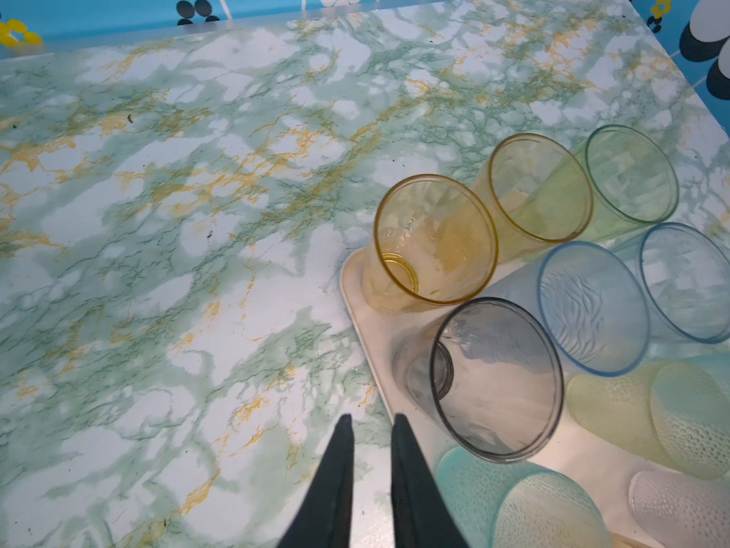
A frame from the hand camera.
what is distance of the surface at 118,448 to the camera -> 259mm
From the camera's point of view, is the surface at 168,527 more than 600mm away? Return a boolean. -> false
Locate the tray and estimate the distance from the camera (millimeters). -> 381,341, 314mm
